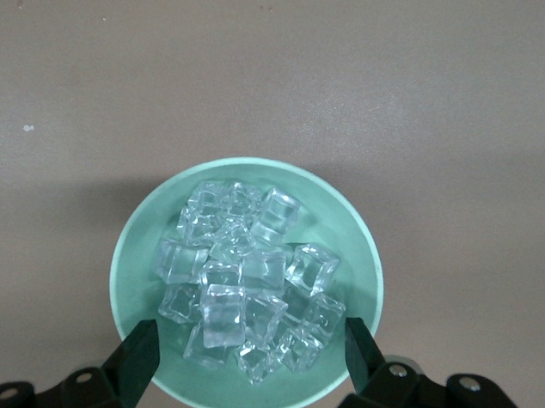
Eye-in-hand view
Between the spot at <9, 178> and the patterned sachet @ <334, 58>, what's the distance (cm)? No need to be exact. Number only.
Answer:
Patterned sachet not found.
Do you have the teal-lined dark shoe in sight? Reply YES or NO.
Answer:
NO.
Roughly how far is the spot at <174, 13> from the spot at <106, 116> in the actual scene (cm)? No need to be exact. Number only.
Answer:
7
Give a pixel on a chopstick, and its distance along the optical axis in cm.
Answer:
Not found.
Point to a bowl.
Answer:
<135, 256>
